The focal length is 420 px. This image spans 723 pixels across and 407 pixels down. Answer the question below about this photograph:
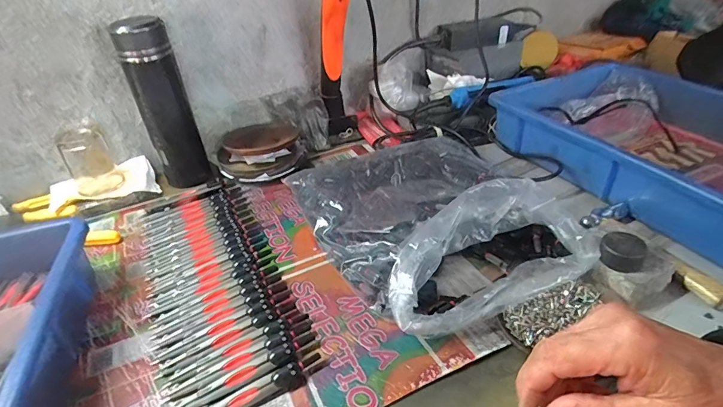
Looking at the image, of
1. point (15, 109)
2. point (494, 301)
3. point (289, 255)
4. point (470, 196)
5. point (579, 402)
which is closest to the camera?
point (579, 402)

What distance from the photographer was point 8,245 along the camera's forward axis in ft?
1.40

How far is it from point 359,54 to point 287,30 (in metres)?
0.14

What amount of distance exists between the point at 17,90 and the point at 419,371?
0.59m

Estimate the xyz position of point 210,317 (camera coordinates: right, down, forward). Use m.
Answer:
(-0.147, 0.111, 0.406)

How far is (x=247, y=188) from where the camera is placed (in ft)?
2.00

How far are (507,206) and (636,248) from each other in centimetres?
12.1

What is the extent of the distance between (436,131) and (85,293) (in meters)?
0.51

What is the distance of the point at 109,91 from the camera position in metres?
0.58

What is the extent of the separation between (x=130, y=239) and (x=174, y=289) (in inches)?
5.23

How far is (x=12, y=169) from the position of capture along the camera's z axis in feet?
1.86

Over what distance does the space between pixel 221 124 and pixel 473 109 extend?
0.42 m

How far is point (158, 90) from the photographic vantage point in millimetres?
550

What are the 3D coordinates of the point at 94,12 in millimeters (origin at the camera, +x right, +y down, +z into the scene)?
(-338, -242, 530)

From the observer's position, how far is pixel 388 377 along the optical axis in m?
0.35

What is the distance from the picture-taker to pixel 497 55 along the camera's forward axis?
82.3cm

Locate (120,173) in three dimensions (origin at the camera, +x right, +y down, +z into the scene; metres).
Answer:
(-0.353, -0.044, 0.613)

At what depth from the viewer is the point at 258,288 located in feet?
1.41

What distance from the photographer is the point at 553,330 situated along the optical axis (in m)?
0.37

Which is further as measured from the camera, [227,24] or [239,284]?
[227,24]

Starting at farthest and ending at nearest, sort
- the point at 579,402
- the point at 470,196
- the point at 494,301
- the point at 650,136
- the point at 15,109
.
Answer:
the point at 650,136, the point at 15,109, the point at 470,196, the point at 494,301, the point at 579,402

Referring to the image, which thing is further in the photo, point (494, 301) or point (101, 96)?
point (101, 96)

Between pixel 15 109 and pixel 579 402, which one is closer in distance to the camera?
pixel 579 402
